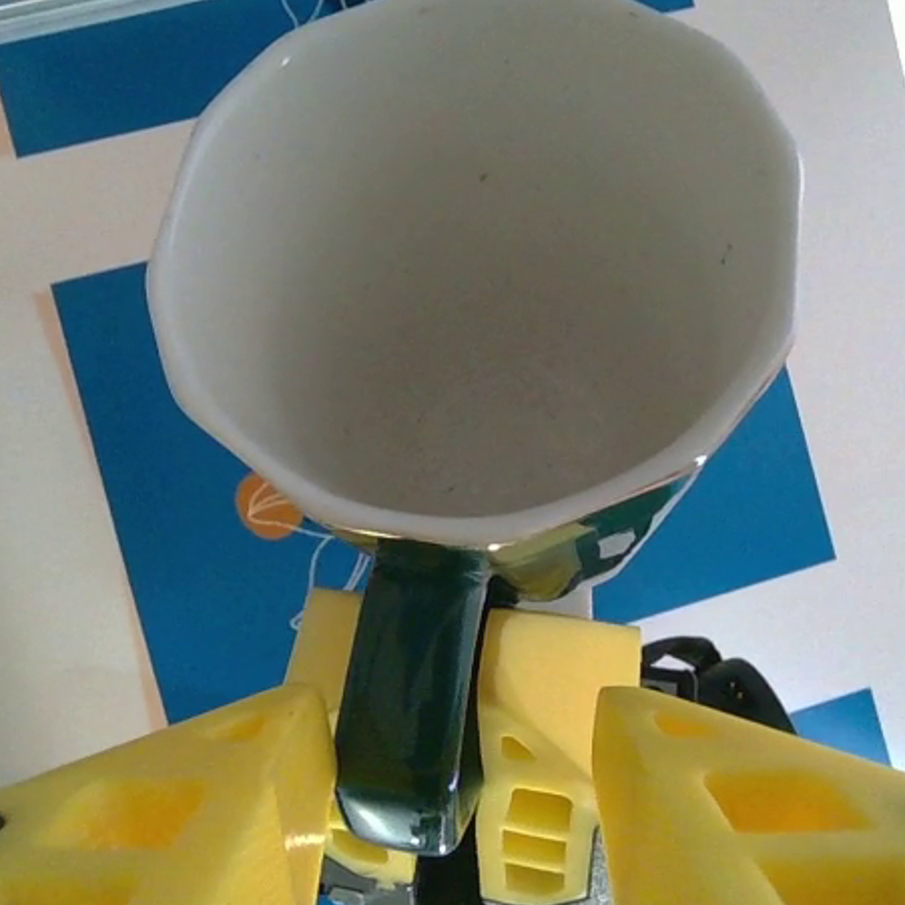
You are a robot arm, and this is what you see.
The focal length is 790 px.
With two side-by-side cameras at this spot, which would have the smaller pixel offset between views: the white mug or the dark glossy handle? the white mug
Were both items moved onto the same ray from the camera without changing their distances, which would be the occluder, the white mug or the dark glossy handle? the dark glossy handle
